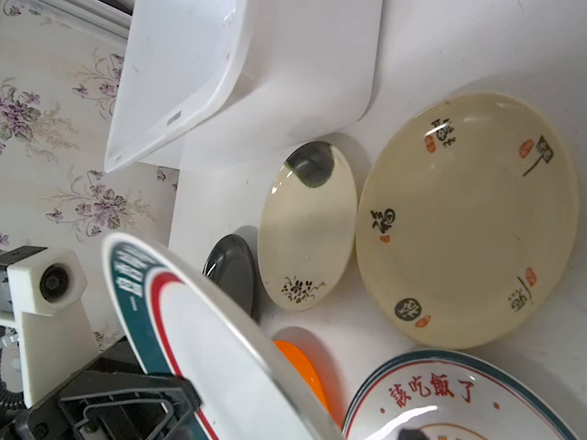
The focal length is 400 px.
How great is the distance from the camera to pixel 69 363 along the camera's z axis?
248 millimetres

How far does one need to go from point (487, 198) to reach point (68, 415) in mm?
270

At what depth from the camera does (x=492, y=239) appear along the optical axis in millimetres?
243

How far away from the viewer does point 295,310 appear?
0.36 m

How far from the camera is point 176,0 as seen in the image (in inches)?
24.82

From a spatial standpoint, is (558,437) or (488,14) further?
(488,14)

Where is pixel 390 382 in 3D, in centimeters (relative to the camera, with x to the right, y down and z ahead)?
(6.5, 10.1, 27.0)

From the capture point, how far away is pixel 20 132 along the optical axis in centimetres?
67.6

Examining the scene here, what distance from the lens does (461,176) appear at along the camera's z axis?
0.881ft

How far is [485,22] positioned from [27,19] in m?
0.75

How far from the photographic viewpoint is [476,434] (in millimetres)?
228

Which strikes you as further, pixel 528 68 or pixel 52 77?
pixel 52 77

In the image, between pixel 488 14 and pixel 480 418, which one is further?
pixel 488 14

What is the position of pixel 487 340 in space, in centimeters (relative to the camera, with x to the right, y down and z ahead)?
(10.5, 6.1, 21.9)

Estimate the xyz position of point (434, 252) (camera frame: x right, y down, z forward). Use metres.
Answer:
(0.096, 0.021, 0.276)

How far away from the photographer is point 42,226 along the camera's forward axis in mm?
684

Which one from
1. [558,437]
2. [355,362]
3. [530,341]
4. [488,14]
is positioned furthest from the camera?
[355,362]

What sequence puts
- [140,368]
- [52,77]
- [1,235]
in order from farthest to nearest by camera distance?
[52,77] → [1,235] → [140,368]

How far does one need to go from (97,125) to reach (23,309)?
0.60 meters

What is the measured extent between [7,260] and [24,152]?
553 millimetres

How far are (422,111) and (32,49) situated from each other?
71.0 centimetres

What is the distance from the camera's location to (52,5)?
2.309 ft

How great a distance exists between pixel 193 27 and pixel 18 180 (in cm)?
37.7
